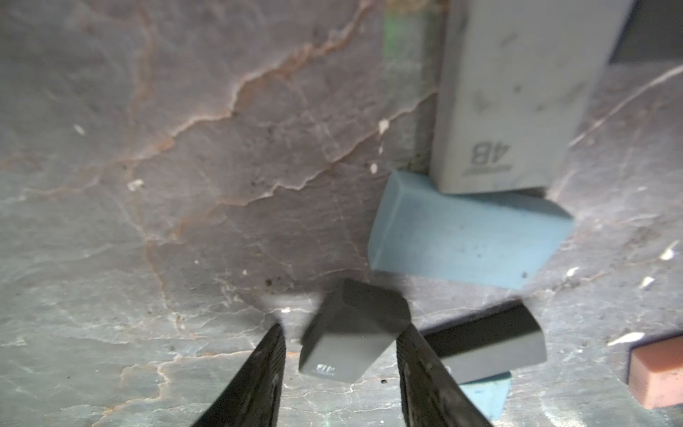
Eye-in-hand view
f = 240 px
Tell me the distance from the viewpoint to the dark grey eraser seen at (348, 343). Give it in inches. Approximately 3.1 inches.
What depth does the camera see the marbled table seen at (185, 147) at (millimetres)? Depth: 55 millimetres.
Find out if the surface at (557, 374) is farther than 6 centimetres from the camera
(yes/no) yes
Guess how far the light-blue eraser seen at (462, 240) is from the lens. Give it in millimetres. 59 millimetres or so.
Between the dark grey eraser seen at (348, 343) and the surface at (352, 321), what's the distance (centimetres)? Around 1.1 centimetres, point to point.
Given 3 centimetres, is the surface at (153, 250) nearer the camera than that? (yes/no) no
